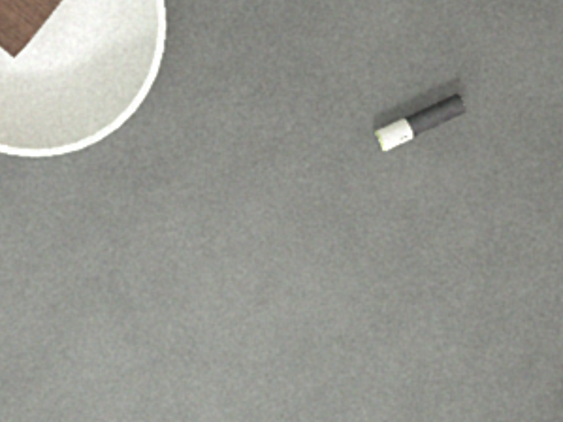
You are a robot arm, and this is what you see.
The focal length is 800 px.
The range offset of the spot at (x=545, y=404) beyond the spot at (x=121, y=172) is 8.8 centimeters.
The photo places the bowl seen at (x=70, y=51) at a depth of 36.5 centimeters.
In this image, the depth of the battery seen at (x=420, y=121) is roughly 40.0 centimeters.
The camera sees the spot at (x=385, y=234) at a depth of 42.9 centimeters.
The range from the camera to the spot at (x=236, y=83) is 38.8 centimeters.
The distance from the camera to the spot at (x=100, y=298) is 41.4 centimeters.
